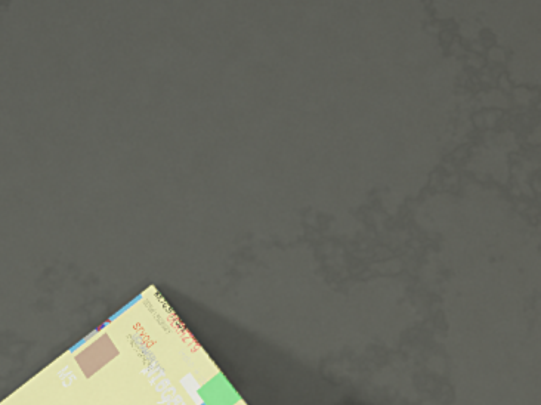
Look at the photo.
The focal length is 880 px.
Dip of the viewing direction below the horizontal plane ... 67°
